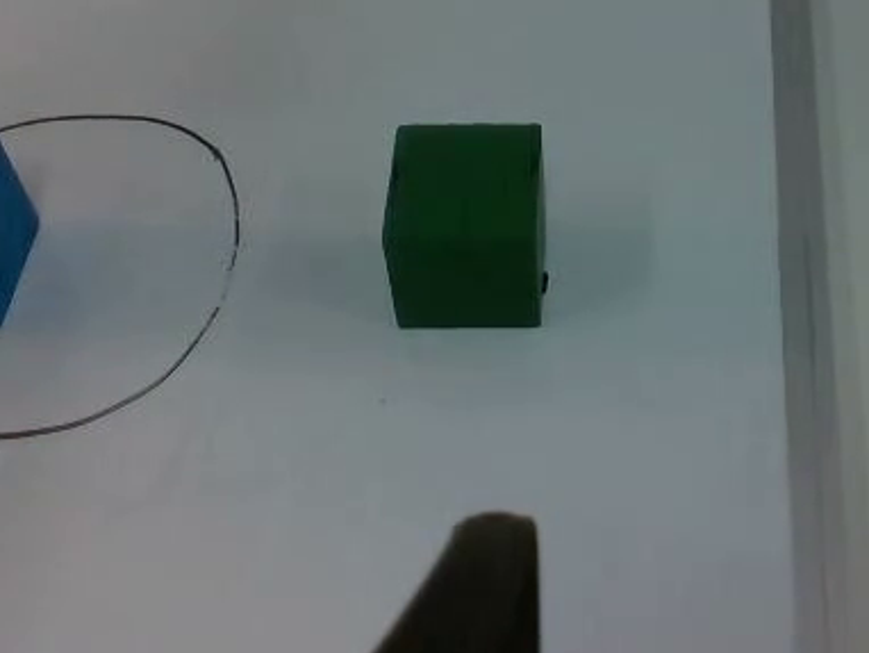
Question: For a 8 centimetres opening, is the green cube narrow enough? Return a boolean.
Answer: true

